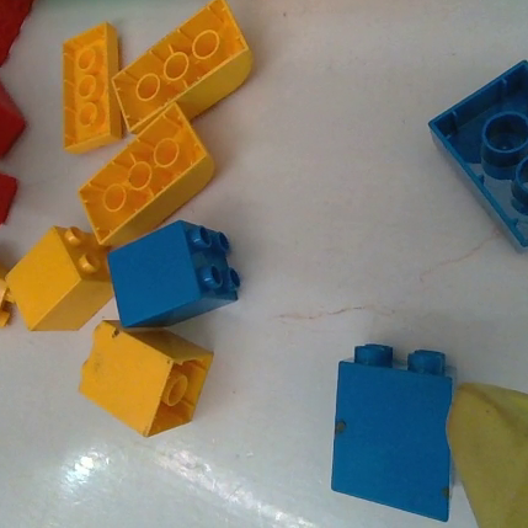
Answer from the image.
Operator: From the camera's view, the blue cube at (171, 273) is not on which side of the blue two-stud brick at (390, 436): left or right? Answer in JSON.
Robot: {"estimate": "right"}
Operator: Suppose a calibration error shifted a marker from the blue cube at (171, 273) to the blue two-stud brick at (390, 436). In which direction is the shift, left or right? Answer in JSON.
Robot: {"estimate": "right"}
